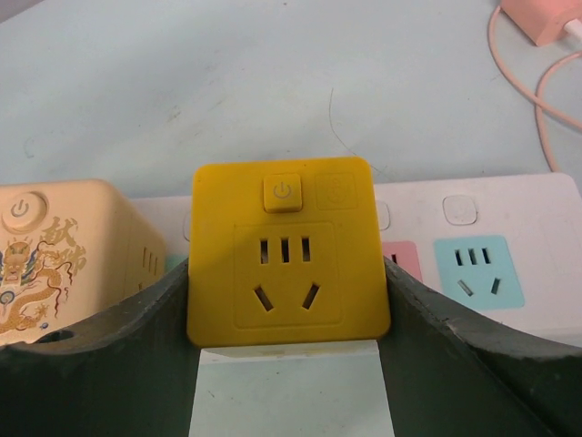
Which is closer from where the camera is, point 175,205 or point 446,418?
point 446,418

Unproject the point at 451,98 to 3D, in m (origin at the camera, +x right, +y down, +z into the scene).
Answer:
(0.104, -0.077, 0.253)

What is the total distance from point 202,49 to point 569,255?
257 millimetres

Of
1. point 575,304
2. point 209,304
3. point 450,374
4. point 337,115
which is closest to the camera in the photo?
point 450,374

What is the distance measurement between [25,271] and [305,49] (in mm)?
227

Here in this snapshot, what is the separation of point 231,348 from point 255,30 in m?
0.25

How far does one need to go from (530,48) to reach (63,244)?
30.6 centimetres

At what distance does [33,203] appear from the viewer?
12.5 cm

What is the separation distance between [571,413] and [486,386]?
14 millimetres

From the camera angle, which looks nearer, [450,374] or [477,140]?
[450,374]

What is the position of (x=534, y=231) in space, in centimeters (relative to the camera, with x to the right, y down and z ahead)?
(11.3, 0.6, 18.1)

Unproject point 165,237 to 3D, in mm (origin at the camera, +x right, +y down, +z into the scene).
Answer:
(-59, 9, 185)

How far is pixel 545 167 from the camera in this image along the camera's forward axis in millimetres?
229

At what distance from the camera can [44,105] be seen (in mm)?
263

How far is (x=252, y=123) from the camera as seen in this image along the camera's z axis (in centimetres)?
25.0

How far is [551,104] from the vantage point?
24.8cm

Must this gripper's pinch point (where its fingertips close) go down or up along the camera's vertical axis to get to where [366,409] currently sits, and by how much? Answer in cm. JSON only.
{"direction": "down", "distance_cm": 6.9}

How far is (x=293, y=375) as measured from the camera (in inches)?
7.28

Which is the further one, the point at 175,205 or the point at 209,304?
the point at 175,205

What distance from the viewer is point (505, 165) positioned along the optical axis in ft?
0.76

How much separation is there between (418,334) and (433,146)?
17.0 centimetres

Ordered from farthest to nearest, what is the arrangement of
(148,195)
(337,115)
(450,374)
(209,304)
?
(337,115), (148,195), (209,304), (450,374)

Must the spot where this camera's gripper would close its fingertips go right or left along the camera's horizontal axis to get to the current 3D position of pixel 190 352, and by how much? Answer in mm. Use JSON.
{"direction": "left", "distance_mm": 29}

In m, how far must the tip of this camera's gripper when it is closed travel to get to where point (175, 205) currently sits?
0.07

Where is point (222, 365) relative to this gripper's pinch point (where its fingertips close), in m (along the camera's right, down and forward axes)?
(-0.032, 0.053, 0.039)

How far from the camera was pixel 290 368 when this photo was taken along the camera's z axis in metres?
0.19

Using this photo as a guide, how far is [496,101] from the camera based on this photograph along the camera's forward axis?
0.25m
